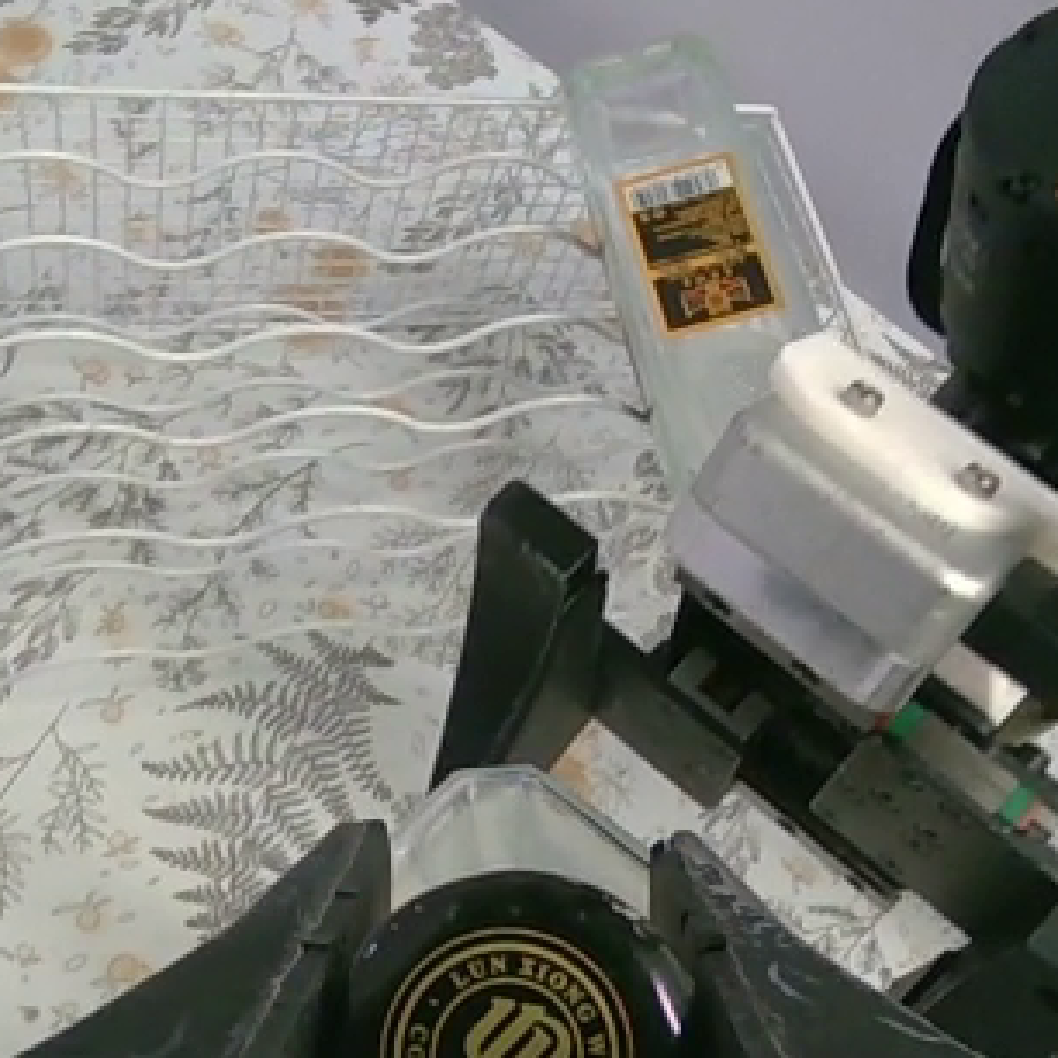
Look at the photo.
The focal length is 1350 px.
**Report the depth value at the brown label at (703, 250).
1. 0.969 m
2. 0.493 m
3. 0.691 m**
2

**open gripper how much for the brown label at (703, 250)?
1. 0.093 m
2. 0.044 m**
2

